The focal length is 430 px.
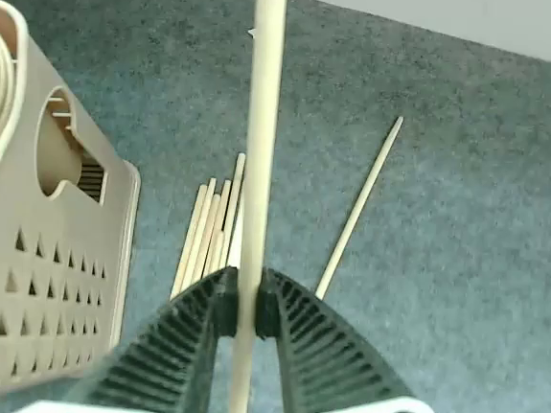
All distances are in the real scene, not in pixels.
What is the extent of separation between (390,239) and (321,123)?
101 millimetres

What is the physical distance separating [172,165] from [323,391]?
0.256 meters

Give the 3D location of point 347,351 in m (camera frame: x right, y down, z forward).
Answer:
(0.015, 0.031, 0.093)

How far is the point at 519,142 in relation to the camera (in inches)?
12.82

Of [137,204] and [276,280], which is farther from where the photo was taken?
[137,204]

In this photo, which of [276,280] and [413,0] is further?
[413,0]

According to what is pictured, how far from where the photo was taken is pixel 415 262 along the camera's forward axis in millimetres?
298

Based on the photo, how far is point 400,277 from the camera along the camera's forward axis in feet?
0.968

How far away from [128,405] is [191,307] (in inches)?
1.25

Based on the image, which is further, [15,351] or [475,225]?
[475,225]

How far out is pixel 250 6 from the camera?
0.355 m

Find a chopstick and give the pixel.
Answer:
[265, 115]

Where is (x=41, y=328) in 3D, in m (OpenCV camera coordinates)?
(-0.102, 0.053, 0.190)

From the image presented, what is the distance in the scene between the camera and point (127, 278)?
0.293 metres

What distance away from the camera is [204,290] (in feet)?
0.381

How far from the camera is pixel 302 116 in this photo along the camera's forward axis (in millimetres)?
328

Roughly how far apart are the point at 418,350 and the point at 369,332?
33 mm

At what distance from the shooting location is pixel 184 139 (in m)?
0.322
